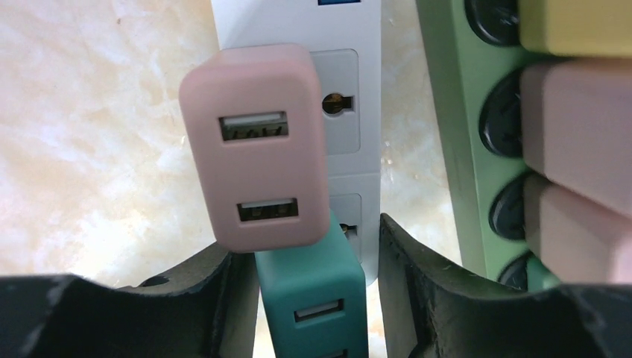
how far away is the spot at column 71, row 98 from the camera in this shot
(Unit: cm) Return JSON.
Answer: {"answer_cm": 13.3}
Distance of the spot at column 359, row 198 from the lens (cm)? Return JSON.
Answer: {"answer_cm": 12.4}
which one closer to camera, the spot at column 48, row 264 or the spot at column 587, row 221? Return JSON.
Answer: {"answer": "spot at column 587, row 221"}
Seen from the camera, which is farther off, the spot at column 293, row 26 or the spot at column 104, row 115? Return JSON.
Answer: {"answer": "spot at column 104, row 115"}
Camera distance of the spot at column 373, row 192 (cm)? Return JSON.
Answer: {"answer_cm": 12.3}
If you stretched a string from the spot at column 293, row 26 straight to the spot at column 104, row 115, how long would it be (cm)? Return JSON.
Answer: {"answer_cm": 9.8}
